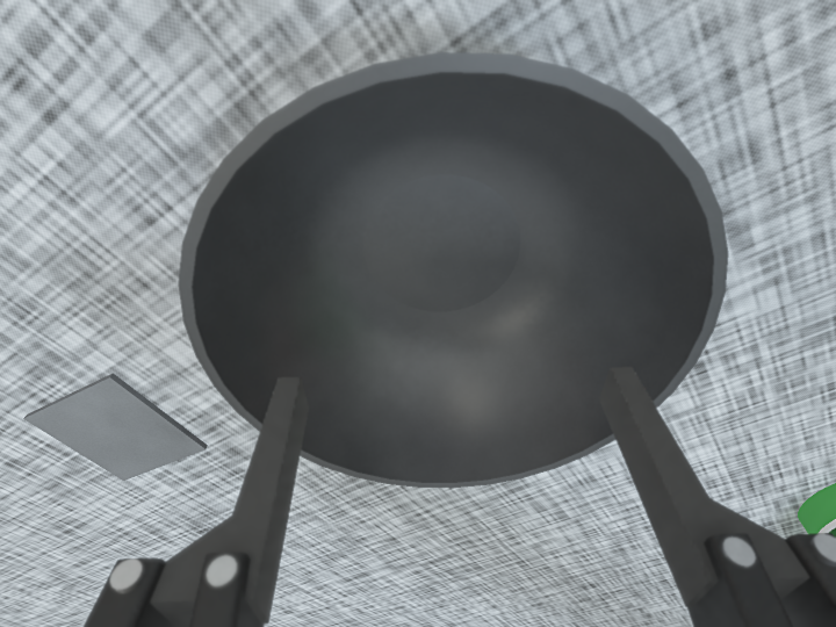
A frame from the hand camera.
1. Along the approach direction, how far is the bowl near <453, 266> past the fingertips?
5.8 cm.
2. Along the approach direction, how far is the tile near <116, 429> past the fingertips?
6.0 cm.
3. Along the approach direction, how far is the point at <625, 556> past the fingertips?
5.1 cm.
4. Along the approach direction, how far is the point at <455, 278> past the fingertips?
5.8 cm.
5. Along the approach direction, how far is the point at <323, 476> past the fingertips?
5.9 cm.
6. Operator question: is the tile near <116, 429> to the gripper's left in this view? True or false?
true
